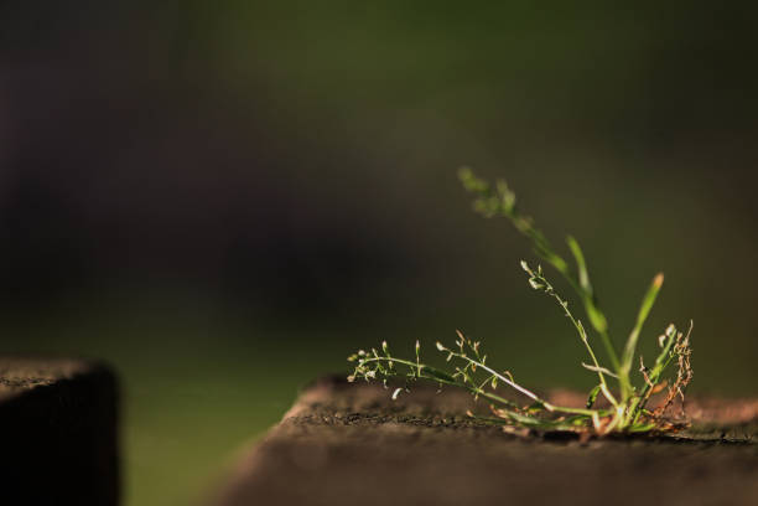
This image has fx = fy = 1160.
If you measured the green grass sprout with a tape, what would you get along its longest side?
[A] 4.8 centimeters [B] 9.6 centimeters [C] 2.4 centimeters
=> [B] 9.6 centimeters
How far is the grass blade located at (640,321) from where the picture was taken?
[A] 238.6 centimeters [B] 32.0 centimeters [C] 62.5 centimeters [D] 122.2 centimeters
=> [B] 32.0 centimeters
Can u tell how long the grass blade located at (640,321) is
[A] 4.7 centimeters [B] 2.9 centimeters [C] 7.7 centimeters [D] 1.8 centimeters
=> [B] 2.9 centimeters
